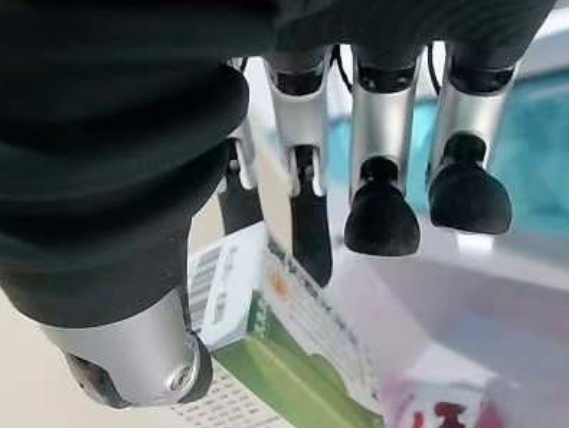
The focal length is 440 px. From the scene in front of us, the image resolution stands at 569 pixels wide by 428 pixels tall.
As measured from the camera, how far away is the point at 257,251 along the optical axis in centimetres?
11.9

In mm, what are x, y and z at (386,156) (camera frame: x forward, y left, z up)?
(125, -29, 16)

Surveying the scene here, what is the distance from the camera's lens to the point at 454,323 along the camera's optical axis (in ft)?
1.014

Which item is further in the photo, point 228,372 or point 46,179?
point 228,372

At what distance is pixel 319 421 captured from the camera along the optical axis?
118 mm

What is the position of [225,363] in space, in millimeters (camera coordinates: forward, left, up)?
(103, 14, -35)

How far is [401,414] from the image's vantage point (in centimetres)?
28.1

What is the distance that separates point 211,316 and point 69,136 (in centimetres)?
7.1

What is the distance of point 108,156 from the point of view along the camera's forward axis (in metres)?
0.047

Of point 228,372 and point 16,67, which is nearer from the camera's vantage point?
point 16,67

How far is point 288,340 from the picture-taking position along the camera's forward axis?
0.113 meters

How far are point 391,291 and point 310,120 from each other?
0.208 m

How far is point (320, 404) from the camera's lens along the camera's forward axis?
11.6cm

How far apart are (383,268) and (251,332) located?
20.9 centimetres

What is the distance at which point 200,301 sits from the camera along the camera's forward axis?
11.5 cm

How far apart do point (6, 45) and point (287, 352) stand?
0.089m

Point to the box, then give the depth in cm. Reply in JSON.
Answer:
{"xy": [280, 391], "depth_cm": 11.0}
